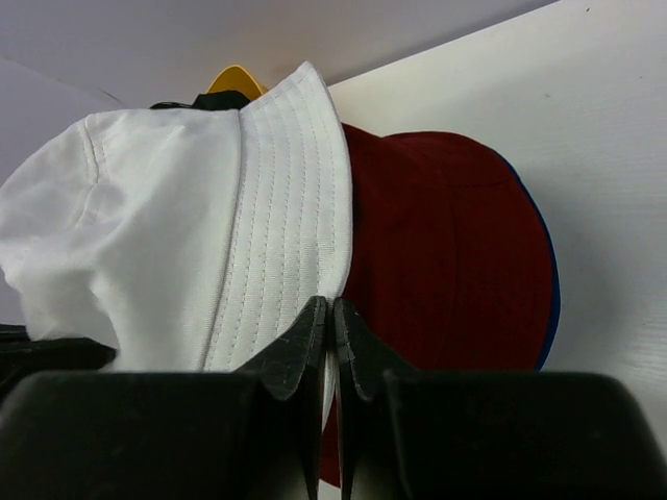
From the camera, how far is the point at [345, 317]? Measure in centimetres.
11.8 centimetres
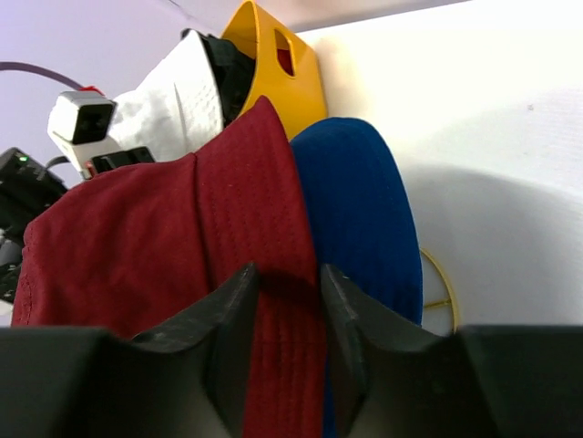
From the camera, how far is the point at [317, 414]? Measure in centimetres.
12.3 centimetres
